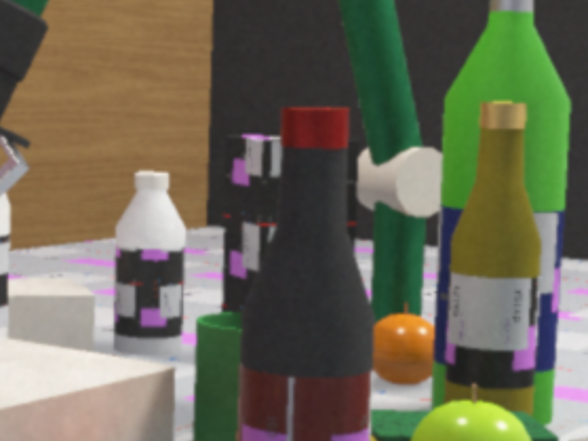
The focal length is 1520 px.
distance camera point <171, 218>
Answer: 133.5 cm.
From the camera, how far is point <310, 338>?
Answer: 66.4 cm.
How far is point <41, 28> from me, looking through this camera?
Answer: 108.9 cm.
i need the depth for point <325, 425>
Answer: 66.9 cm.
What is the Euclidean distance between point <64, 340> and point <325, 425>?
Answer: 65.3 cm.
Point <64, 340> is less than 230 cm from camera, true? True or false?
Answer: True.
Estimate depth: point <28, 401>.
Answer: 85.4 cm.
